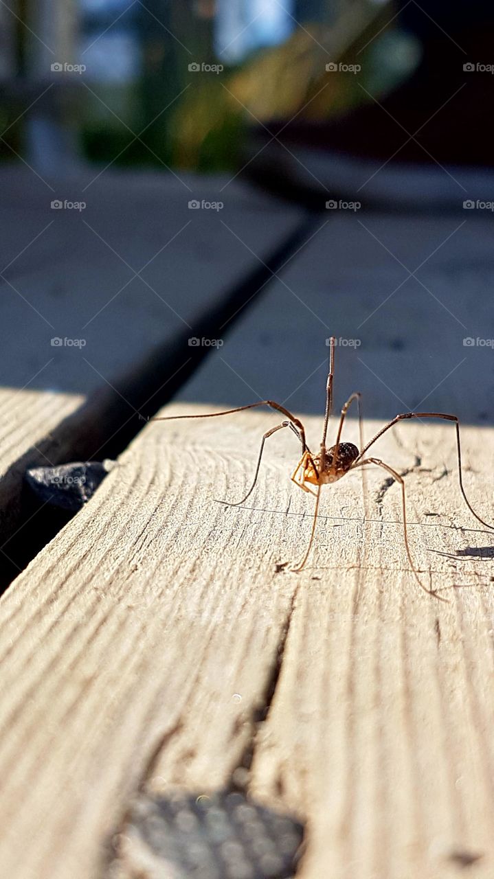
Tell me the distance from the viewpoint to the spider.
18.3 centimeters
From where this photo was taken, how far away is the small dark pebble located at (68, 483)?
16.9 centimeters
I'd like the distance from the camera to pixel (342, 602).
14.1 centimeters
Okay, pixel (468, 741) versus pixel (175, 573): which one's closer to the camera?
pixel (468, 741)
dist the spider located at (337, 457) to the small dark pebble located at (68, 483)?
3.7 centimeters
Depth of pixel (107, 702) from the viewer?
12.4 centimeters
